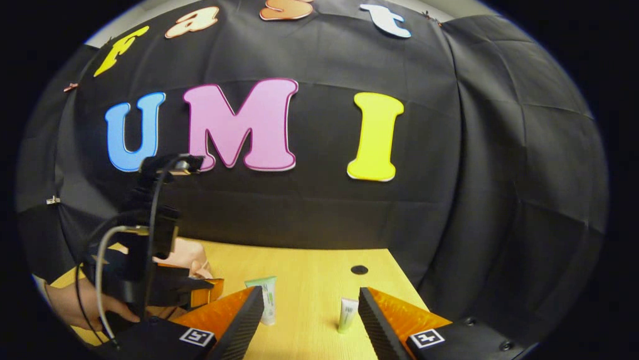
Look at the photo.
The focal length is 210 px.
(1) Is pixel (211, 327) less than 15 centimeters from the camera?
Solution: Yes.
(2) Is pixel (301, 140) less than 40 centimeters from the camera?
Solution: No.
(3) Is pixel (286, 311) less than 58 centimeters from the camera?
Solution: Yes.
